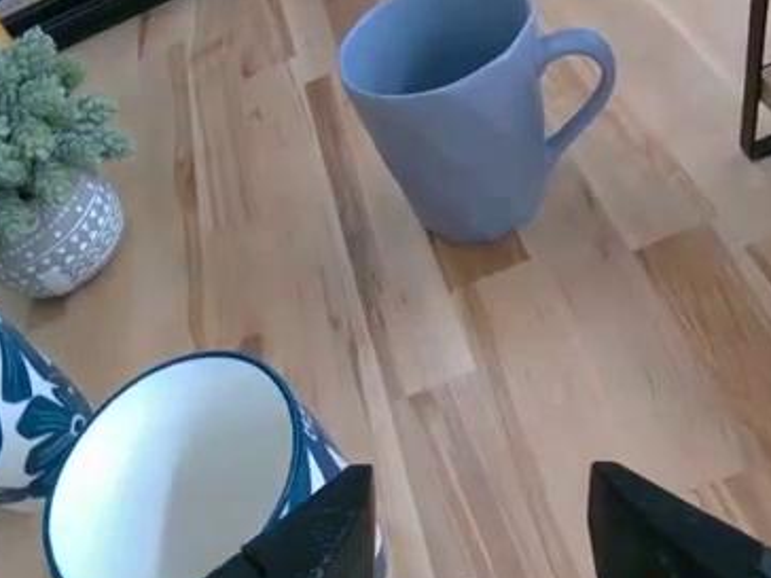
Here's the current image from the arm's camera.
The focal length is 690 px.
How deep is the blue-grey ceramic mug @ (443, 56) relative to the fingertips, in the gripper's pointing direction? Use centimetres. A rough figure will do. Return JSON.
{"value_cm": 28}
